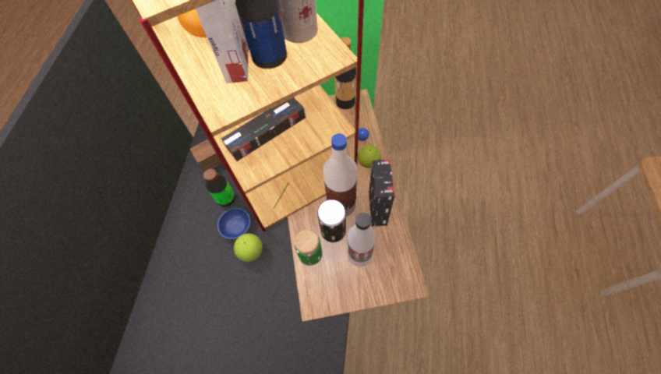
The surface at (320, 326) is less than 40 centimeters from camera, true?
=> no
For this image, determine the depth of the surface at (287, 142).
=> 81.7 centimeters
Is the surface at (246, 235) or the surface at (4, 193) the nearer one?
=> the surface at (4, 193)
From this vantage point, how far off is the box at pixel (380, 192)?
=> 80.1 centimeters
